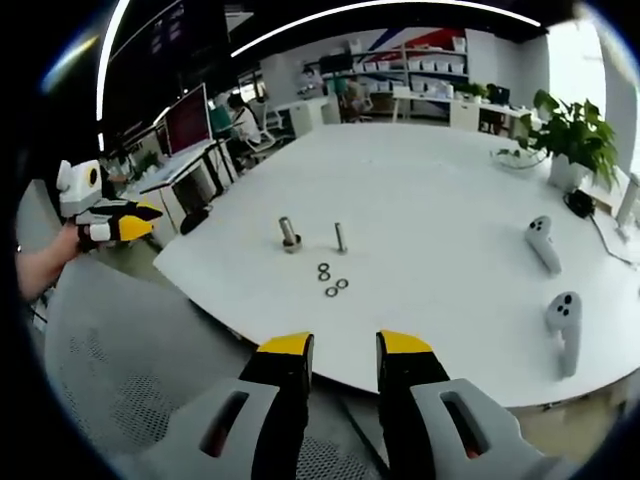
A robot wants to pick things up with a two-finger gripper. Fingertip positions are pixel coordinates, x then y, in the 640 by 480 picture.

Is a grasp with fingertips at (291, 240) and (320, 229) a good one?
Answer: No

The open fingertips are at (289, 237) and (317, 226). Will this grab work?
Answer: No

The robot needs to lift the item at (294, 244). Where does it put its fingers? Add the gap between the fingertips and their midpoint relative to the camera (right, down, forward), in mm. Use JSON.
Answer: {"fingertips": [[275, 238], [302, 227]], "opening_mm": 52, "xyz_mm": [-84, -15, 373]}

